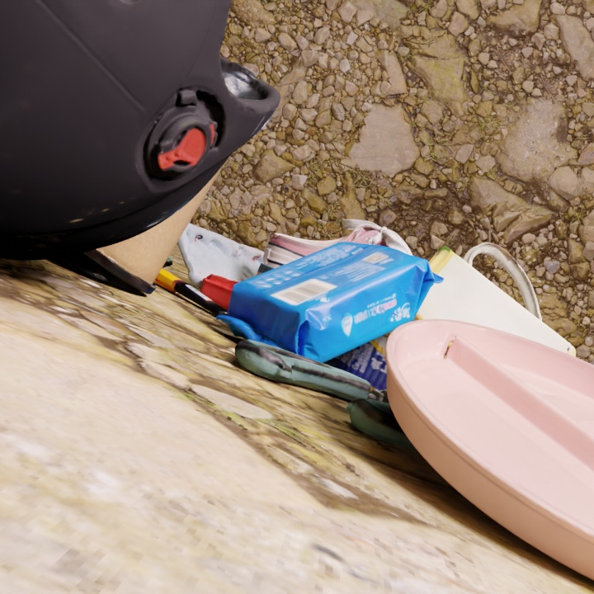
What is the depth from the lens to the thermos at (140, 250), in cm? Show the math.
Opposite edges: (51, 261), (218, 172)
Actual span across the view ≈ 14.7 cm
Span in the image = √((218 - 51)² + (261 - 172)²) = 189 px
Focal length ≈ 760 px
Depth = focal length × actual span / span in the image = 760 × 14.7 / 189 = 59.1 cm
